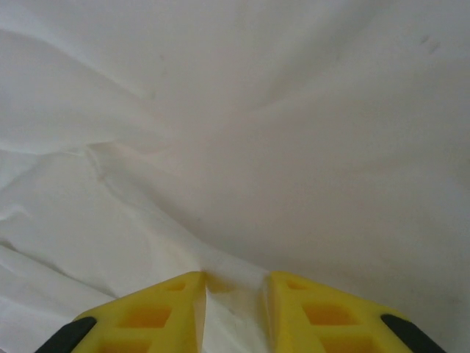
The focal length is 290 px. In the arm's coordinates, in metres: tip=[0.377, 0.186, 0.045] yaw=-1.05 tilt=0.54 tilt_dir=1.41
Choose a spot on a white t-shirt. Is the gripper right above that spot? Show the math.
White t-shirt: pixel (257, 147)
Going straight down, the gripper lands at: (267, 252)
Gap right in the picture ≈ -0.004 m
Gap up in the picture ≈ 0.044 m
Picture right, in the arm's axes = (cos(yaw), sin(yaw)) = (cos(-1.05), sin(-1.05)) = (0.498, -0.867)
Picture up, in the arm's axes = (-sin(yaw), cos(yaw)) = (0.867, 0.498)
Move = gap right × picture right + gap up × picture up = -0.004 × (0.498, -0.867) + 0.044 × (0.867, 0.498) = (0.036, 0.025) m
Target = tip + move = (0.377, 0.186) + (0.036, 0.025) = (0.413, 0.211) m
Distance to move = √(0.036² + 0.025²) = 0.044 m
Lined up (within 0.02 m)? 0.044 ≥ 0.02, so no
